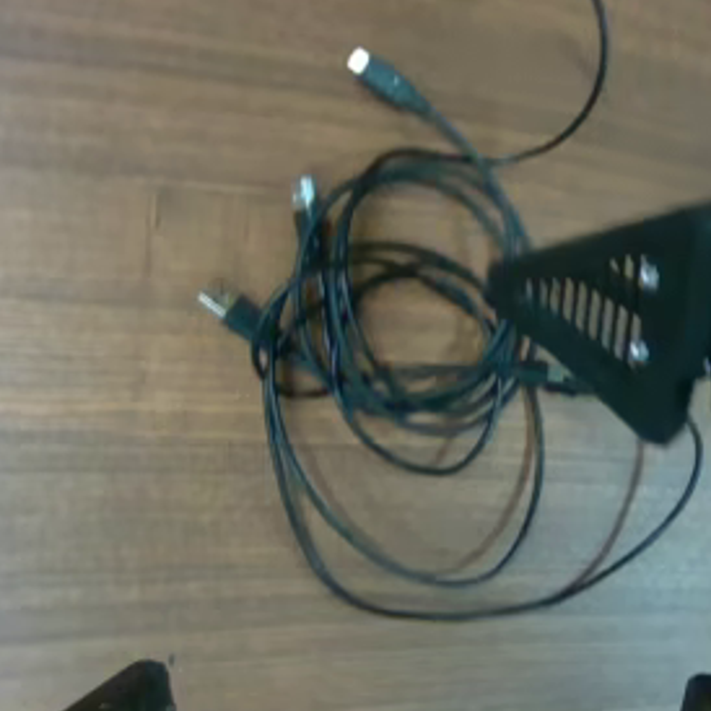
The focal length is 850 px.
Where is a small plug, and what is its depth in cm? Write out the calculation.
Location: (374, 73)
Edge pixels: (350, 55), (427, 113)
Apparent size = sqrt((427 - 350)^2 + (113 - 55)^2) = 96 px
Real size: about 4.2 cm
Depth = focal length * real size / apparent size = 850 * 4.2 / 96 = 37.2 cm
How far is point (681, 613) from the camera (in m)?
0.433
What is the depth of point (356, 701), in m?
0.369
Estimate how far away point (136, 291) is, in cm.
34.1
